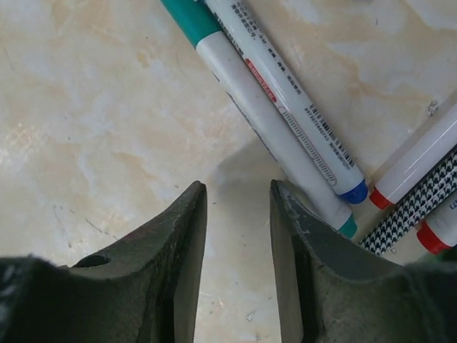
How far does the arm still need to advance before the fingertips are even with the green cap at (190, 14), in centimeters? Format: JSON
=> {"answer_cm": 4.2}
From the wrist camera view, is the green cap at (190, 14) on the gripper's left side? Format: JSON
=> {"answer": true}
